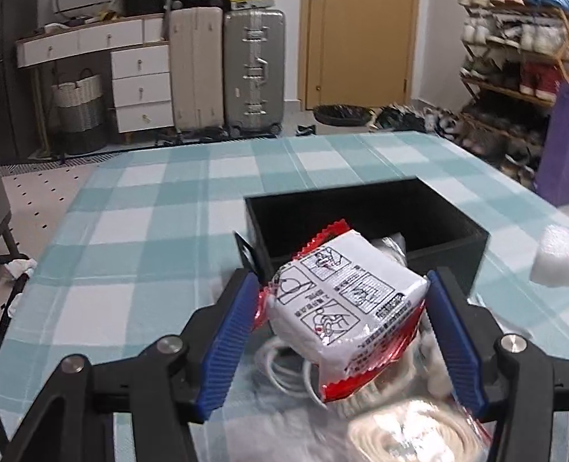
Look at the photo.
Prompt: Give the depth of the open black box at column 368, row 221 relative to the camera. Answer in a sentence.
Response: The range from the camera to the open black box at column 368, row 221 is 30.8cm.

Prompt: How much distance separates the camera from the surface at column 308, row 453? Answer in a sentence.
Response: The image puts the surface at column 308, row 453 at a depth of 17.2cm.

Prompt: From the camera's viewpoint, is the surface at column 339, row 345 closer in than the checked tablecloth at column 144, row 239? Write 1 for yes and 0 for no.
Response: 1

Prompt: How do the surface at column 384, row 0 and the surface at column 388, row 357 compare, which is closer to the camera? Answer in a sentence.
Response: Of the two, the surface at column 384, row 0 and the surface at column 388, row 357, the one nearest the camera is the surface at column 388, row 357.

